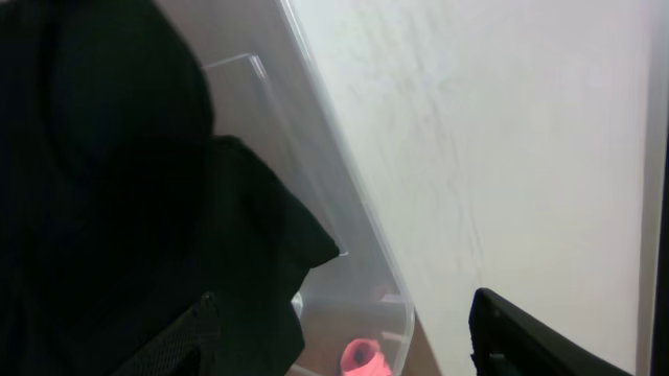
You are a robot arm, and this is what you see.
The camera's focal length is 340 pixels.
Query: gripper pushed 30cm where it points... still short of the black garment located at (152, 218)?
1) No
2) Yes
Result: 1
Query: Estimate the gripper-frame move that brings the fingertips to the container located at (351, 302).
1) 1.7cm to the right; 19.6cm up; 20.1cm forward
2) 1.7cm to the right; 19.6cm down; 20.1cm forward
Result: 2
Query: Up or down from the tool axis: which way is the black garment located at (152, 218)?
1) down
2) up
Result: 1
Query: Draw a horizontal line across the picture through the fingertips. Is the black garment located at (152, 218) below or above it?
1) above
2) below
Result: 1
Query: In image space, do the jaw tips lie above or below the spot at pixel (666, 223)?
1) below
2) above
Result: 1
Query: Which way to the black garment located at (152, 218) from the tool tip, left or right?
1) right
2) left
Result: 2
